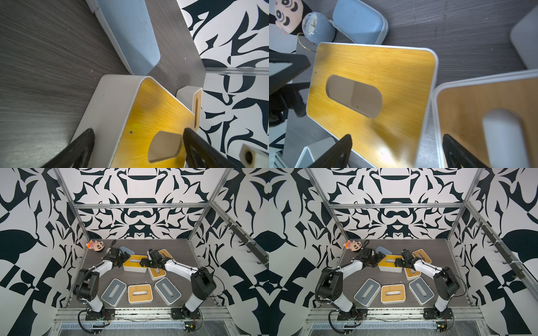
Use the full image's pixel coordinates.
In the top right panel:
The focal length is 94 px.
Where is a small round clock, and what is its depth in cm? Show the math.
Pixel: (315, 27)
Edge pixels: (308, 39), (328, 19)
Size in the image = √((328 - 308)² + (39 - 19)²) = 28 px
True size ≈ 8.3 cm
Depth = focal length × true size / size in the image = 94 × 8.3 / 28 = 27.9 cm
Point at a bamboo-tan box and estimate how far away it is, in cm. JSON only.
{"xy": [473, 102], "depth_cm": 9.9}
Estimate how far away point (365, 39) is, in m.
0.202
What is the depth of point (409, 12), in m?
0.204
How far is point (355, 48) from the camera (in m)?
0.128
